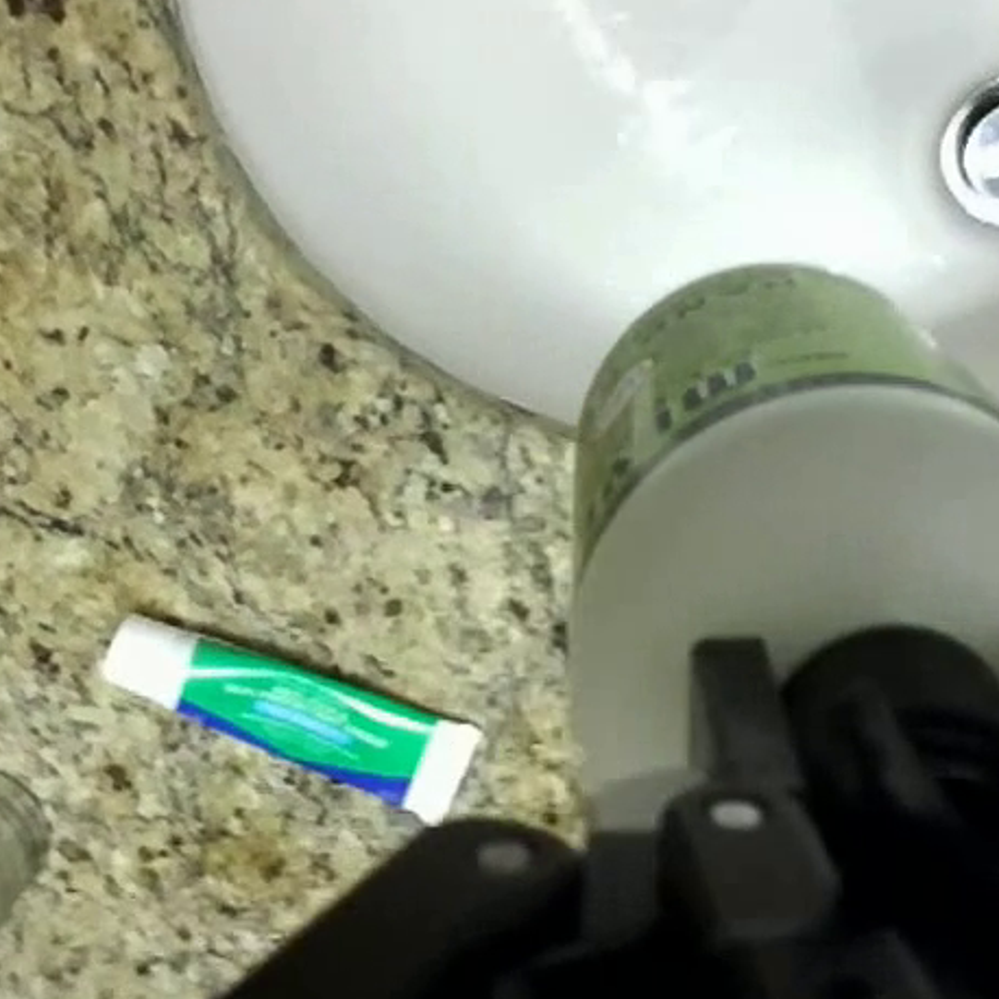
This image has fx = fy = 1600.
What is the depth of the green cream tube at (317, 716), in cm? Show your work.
Physical size ≈ 11.6 cm
Opposite edges: (118, 630), (460, 778)
Size in the image = √((460 − 118)² + (778 − 630)²) = 373 px
Depth = focal length × physical size ÷ size in the image = 1600 × 11.6 ÷ 373 = 49.8 cm
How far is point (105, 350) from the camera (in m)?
0.48
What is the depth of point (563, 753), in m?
0.51
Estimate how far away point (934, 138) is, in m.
0.44
